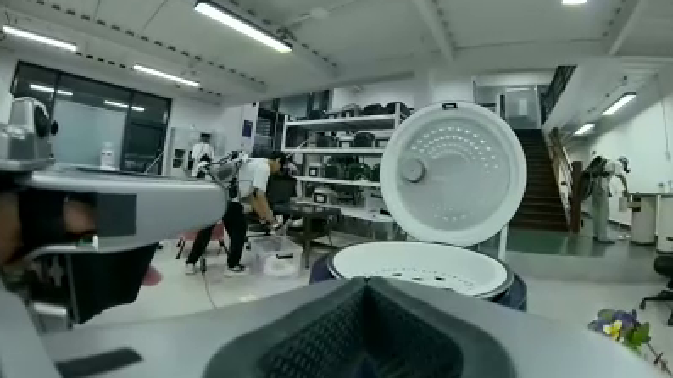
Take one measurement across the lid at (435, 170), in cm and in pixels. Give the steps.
True size ~ 26.2 cm
Opposite edges: (381, 162), (524, 183)
Size in pixels = sqrt((524 - 381)**2 + (183 - 162)**2) = 145 px
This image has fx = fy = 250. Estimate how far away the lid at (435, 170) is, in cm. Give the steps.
Distance from the camera = focal length * true size / size in pixels = 250 * 26.2 / 145 = 45.2 cm
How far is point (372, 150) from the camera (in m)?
3.128
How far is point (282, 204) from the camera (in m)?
3.305
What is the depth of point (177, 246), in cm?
261.6
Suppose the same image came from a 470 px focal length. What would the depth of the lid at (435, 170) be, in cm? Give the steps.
Distance from the camera = focal length * true size / size in pixels = 470 * 26.2 / 145 = 84.9 cm
